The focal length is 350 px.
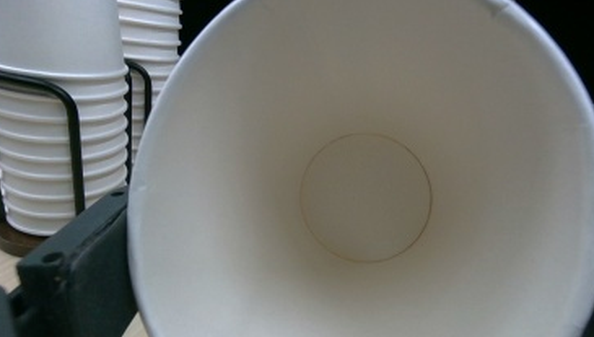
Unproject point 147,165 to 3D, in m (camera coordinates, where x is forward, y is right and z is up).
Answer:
(0.068, -0.029, 0.001)

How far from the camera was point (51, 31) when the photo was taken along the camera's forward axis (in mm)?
208

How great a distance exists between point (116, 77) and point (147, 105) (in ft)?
0.24

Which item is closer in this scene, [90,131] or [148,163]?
[148,163]

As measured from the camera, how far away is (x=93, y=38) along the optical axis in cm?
22.4

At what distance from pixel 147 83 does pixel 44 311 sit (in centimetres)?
28.2

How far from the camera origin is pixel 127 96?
28.2 cm

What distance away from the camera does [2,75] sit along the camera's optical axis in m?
0.21

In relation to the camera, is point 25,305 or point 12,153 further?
point 12,153

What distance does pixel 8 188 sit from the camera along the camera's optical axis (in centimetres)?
24.3

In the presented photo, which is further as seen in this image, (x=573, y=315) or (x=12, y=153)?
(x=12, y=153)

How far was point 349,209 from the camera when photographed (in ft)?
0.41

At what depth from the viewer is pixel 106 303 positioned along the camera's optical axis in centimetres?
6.5

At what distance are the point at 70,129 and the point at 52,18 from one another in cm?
6.6

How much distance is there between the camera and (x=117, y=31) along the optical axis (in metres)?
0.25

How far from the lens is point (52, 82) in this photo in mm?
214

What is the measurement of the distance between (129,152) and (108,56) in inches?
3.54

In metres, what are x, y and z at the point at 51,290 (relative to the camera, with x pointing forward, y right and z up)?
(0.057, -0.040, -0.020)

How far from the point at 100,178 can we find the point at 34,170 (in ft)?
0.13

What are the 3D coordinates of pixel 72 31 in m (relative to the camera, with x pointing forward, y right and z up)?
(0.214, -0.138, 0.084)
